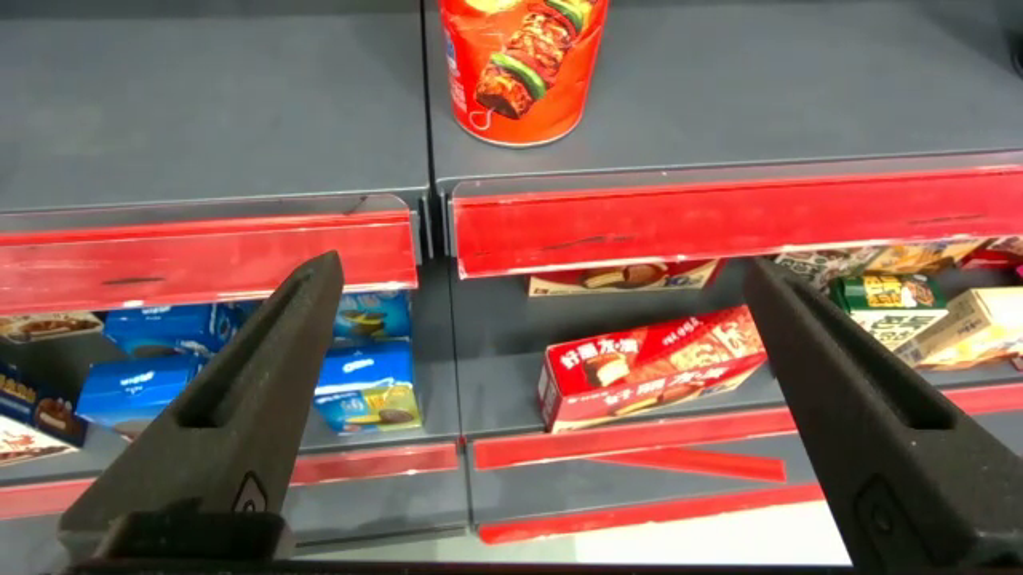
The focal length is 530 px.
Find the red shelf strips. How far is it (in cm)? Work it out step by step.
Pixel: (720, 216)
Edge pixels: (737, 182), (741, 254)
Span in pixels = √((741 − 737)² + (254 − 182)²) = 72 px
True span ≈ 3.8 cm
Depth = focal length × true span / span in pixels = 530 × 3.8 / 72 = 28.0 cm
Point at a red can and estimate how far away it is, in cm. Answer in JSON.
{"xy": [520, 64], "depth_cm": 21.8}
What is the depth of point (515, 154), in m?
0.25
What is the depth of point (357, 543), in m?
0.86
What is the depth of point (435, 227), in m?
0.26
